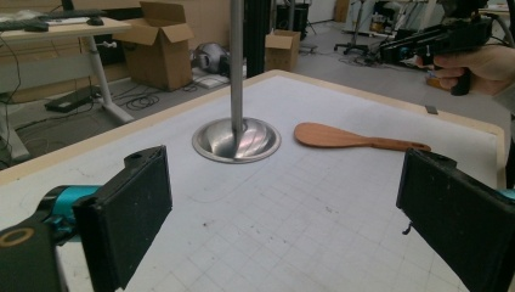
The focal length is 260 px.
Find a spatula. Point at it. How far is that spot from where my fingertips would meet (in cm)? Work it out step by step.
Where the fingertips would meet: pixel (280, 163), depth ≈ 11.4 cm
Spatula: pixel (315, 135), depth ≈ 45.5 cm
Forward = object depth − fingertip depth = 45.5 − 11.4 = 34.1 cm
Right of the fingertips ≈ 8.9 cm
Down from the fingertips ≈ -2.5 cm
Straight-line distance = √(forward² + right² + down²) = √(34.1² + 8.9² + (-2.5)²) = 35.3 cm
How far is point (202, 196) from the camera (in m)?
0.33
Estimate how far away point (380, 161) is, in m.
0.41
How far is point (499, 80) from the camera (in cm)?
37.2
